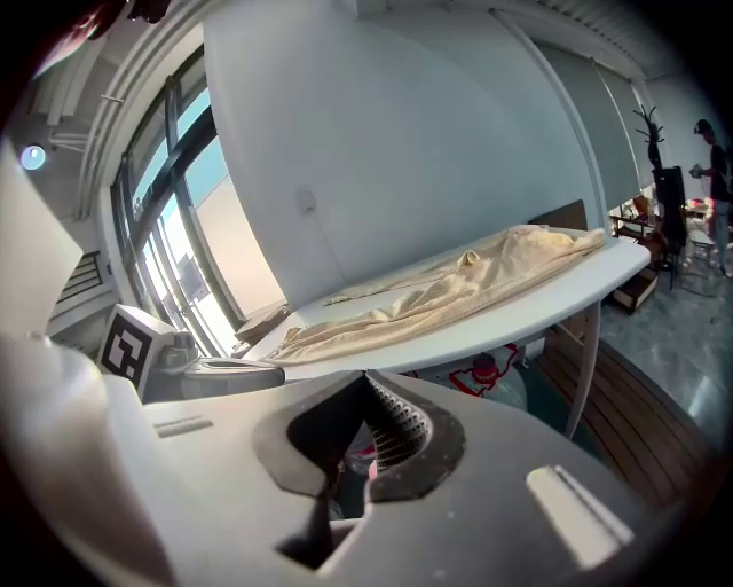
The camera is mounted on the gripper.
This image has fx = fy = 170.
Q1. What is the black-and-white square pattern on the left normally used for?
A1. It is a marker that helps a camera or computer track position and orientation.

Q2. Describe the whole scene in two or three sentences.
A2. A fisheye view looks past a pale gripper with dark jaws toward a white surface with rumpled beige fabric lying on it. Tall dark-framed windows let in daylight on the left, beside a plain pale wall. On the far right, a person in a dark top and cap stands in the background on a shiny grey floor.

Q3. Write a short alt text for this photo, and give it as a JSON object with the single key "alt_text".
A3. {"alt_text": "Fisheye view over a gripper of beige fabric spread on a white surface in a bright room"}

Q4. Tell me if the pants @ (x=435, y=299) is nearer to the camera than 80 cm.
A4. yes

